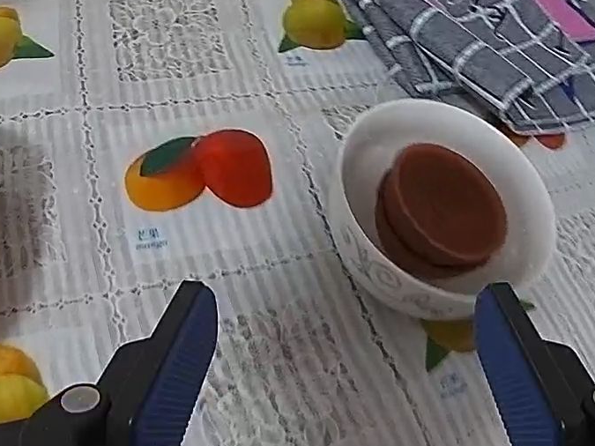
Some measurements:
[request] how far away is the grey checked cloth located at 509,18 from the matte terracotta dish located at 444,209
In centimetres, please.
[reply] 24.7
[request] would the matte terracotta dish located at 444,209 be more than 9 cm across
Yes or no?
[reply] No.
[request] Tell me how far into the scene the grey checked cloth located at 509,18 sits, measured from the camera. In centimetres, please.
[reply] 44.6
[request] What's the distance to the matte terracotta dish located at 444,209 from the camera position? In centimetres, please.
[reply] 27.0
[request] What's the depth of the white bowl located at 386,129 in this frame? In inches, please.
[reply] 11.6
